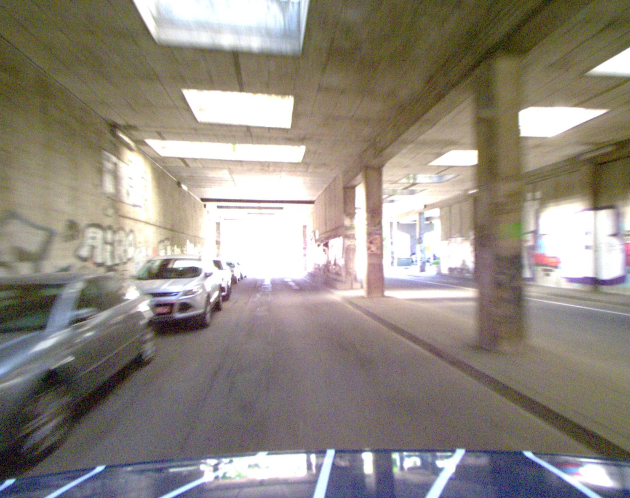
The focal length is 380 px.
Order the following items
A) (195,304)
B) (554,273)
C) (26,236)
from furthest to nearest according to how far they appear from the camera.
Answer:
1. (554,273)
2. (195,304)
3. (26,236)

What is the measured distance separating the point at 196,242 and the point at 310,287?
7969 mm

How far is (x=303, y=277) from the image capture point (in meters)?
27.0

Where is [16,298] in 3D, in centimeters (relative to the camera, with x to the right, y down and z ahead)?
(-301, 50, 401)

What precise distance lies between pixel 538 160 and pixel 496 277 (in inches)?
433

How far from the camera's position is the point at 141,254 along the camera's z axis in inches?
499

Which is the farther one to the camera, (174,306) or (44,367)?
(174,306)

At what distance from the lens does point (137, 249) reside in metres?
12.3

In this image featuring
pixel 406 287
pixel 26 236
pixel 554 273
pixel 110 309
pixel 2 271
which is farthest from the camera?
pixel 406 287

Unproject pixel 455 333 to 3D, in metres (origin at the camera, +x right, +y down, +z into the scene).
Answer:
(2.74, 1.64, 7.31)

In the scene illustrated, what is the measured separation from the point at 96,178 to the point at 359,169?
299 inches

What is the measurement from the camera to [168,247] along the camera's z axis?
16085mm

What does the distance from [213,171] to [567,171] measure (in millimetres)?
13907

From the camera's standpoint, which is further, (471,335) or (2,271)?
(471,335)

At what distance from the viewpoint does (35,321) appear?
17.3 ft

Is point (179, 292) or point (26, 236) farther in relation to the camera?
point (179, 292)

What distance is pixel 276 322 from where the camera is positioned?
9.67 metres

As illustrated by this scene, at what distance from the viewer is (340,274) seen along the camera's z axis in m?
16.8

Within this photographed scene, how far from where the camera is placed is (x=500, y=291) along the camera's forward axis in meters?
5.12

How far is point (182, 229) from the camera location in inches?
747

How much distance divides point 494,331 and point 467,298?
9.42 meters

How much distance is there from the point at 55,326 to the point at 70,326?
27.0 inches

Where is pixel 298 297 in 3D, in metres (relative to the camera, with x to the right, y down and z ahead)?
(-0.61, 1.90, 15.15)
